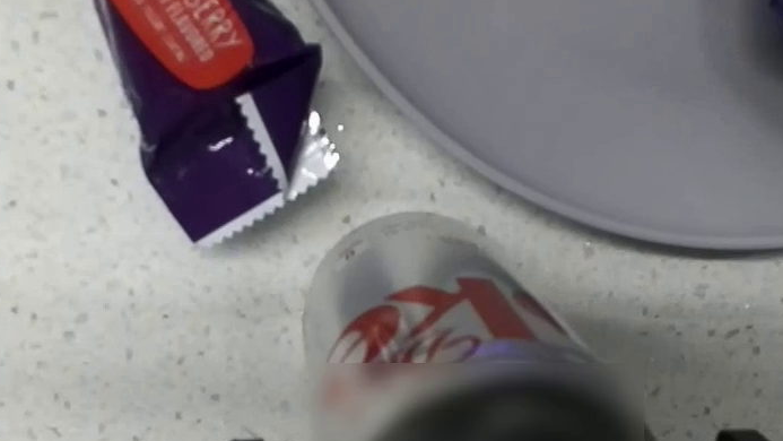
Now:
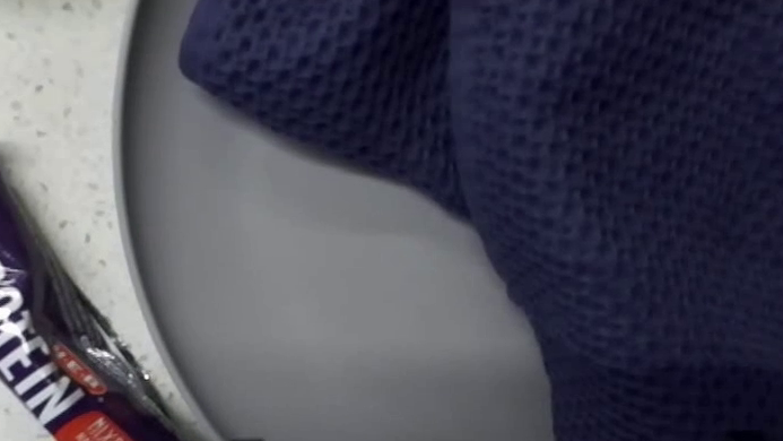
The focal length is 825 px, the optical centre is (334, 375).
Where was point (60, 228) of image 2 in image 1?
out of view
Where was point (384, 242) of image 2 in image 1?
out of view
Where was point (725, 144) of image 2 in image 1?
out of view
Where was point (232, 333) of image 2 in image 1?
out of view
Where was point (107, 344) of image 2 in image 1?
out of view
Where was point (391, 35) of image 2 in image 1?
out of view
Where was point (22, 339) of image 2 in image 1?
out of view
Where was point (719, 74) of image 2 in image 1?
out of view
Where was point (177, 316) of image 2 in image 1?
out of view
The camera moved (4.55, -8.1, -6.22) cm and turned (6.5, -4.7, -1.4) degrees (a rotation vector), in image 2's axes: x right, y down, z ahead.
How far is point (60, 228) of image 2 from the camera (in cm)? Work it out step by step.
Same point in image 1: out of view, so can't triangulate
Estimated depth: about 24.3 cm
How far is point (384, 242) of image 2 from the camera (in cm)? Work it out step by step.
Same point in image 1: out of view, so can't triangulate
Estimated depth: about 23.9 cm
